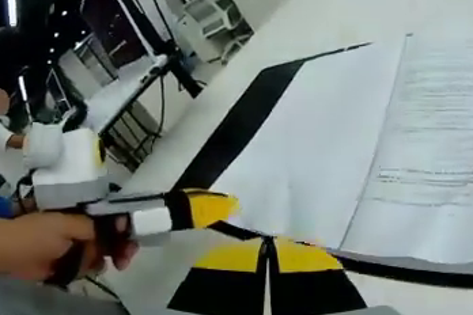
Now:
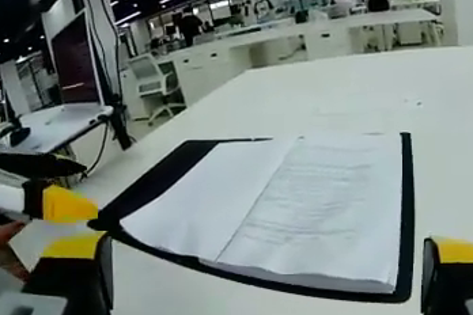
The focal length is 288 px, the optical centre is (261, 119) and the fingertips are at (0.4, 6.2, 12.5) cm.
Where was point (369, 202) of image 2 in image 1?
out of view
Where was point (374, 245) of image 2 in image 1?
out of view
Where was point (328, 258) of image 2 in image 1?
out of view
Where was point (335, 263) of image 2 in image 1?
out of view
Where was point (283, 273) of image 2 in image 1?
[451, 262]
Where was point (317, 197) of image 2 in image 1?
[464, 120]
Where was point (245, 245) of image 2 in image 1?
[380, 215]
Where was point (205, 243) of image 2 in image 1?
[321, 218]
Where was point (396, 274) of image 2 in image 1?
out of view
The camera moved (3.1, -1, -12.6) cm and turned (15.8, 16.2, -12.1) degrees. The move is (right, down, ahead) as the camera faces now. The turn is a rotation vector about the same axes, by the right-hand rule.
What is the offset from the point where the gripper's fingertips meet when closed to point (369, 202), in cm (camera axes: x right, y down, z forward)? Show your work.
In image 1: out of view, so can't triangulate
Depth ≈ 30.6 cm
Right of the camera ≈ 12.4 cm
Down from the camera ≈ 9.7 cm
Offset = (right, down, depth) − fingertips = (12.4, 9.7, 30.6) − (0.4, 6.2, 12.5) = (12.0, 3.5, 18.1) cm
Is that point where the fingertips would close? no
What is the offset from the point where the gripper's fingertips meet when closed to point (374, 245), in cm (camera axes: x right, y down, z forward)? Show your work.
In image 1: out of view, so can't triangulate
Depth ≈ 24.5 cm
Right of the camera ≈ 11.0 cm
Down from the camera ≈ 12.3 cm
Offset = (right, down, depth) − fingertips = (11.0, 12.3, 24.5) − (0.4, 6.2, 12.5) = (10.6, 6.1, 12.0) cm
Is that point where the fingertips would close? no
